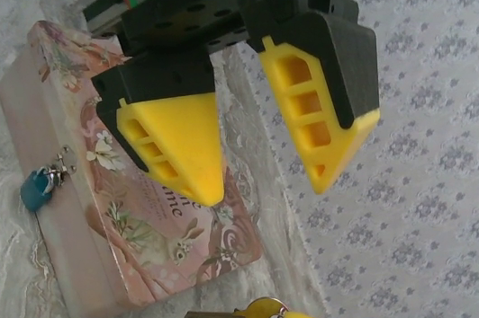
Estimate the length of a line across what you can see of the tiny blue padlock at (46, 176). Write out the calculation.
True size ≈ 2.0 cm
Edges: (38, 168), (57, 187)
Size in the image = √((57 − 38)² + (187 − 168)²) = 27 px
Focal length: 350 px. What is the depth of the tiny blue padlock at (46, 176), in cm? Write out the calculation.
Distance = focal length × true size / size in the image = 350 × 2.0 / 27 = 25.9 cm
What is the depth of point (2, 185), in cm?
28.7
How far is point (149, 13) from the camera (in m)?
0.123
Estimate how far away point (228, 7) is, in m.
0.127
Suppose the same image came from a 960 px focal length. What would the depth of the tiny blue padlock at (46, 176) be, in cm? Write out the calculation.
Distance = focal length × true size / size in the image = 960 × 2.0 / 27 = 71.1 cm
